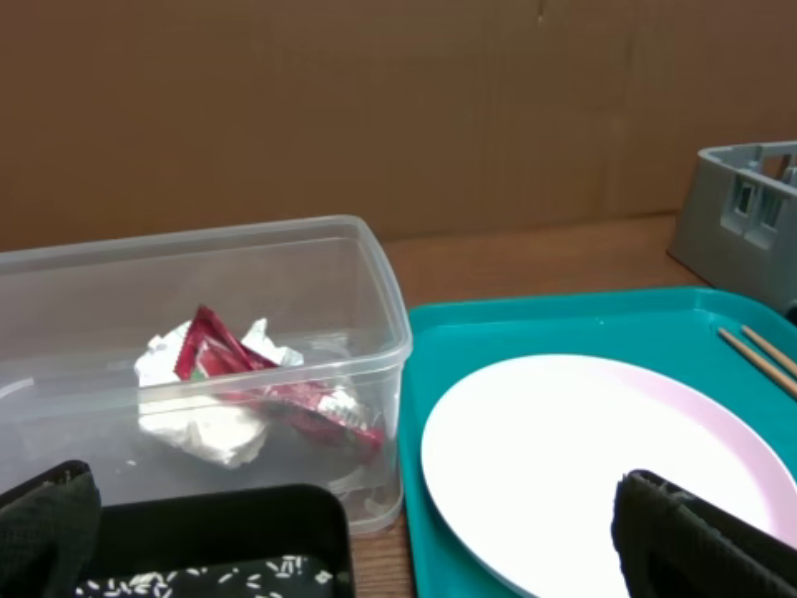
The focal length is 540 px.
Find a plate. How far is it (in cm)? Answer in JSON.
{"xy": [550, 422], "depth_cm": 33.5}
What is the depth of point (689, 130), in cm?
59.0
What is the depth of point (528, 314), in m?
0.448
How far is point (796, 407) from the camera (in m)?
0.339
